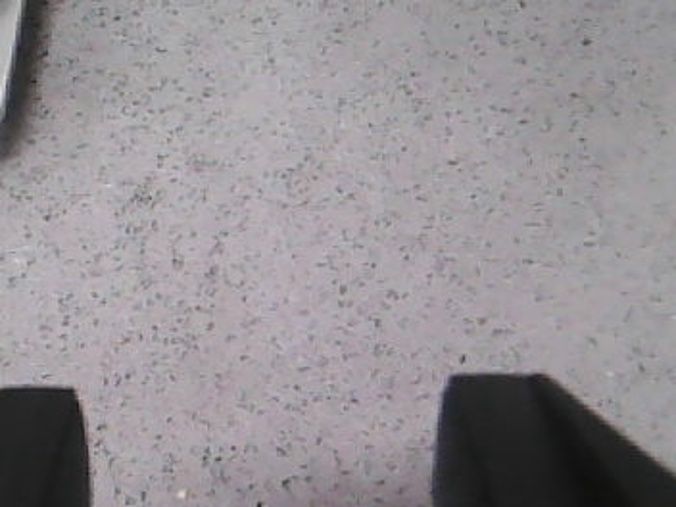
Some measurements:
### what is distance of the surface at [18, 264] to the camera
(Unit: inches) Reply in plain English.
Along the camera's viewing axis, the surface at [18, 264] is 11.6 in out.

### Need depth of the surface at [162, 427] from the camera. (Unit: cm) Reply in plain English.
The surface at [162, 427] has a depth from the camera of 27.7 cm.

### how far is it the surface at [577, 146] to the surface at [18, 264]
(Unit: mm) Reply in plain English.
The segment joining the surface at [577, 146] and the surface at [18, 264] has a length of 191 mm.

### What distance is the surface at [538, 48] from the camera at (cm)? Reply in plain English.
Looking through the camera, the surface at [538, 48] is about 35.1 cm away.

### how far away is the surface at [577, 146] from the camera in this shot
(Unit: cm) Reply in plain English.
The distance between the lens and the surface at [577, 146] is 33.3 cm.

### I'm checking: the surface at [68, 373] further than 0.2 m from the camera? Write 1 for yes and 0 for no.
1

